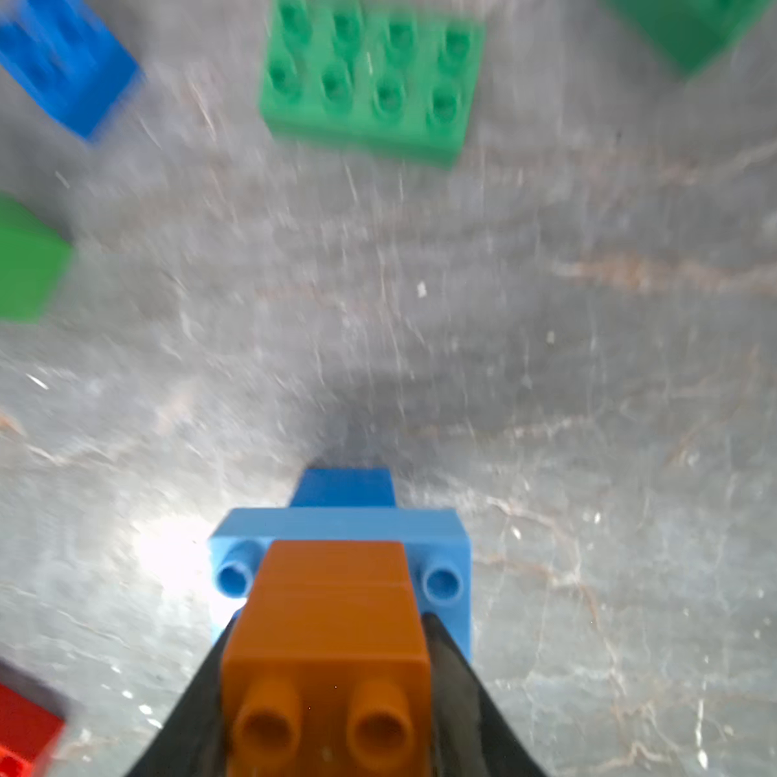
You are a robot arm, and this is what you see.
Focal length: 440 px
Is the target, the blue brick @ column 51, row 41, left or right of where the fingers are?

Left

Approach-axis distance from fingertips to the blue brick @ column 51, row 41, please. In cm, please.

10.3cm

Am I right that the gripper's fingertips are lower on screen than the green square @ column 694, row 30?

Yes

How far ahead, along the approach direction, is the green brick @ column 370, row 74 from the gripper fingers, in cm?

9.2cm

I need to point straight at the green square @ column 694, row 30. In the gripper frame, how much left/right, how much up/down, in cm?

Right: 10.3cm, up: 11.8cm

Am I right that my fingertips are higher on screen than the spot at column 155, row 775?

Yes

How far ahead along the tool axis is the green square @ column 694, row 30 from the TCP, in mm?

94mm

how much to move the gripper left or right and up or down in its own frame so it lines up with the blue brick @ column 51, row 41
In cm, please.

Left: 9.0cm, up: 11.7cm

